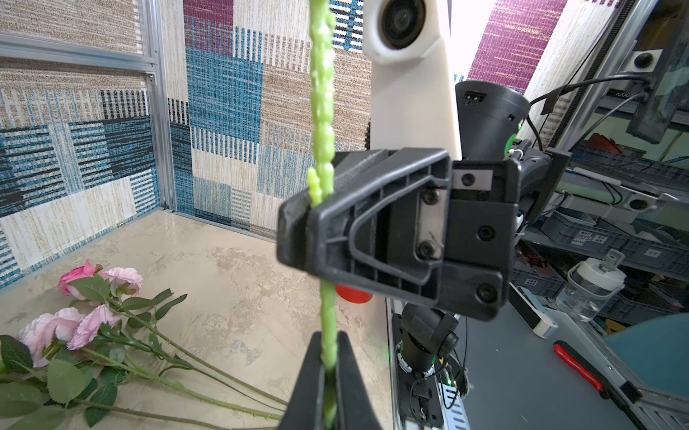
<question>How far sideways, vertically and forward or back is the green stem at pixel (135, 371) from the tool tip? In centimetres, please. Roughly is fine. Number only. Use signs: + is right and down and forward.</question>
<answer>[-30, 28, 16]</answer>
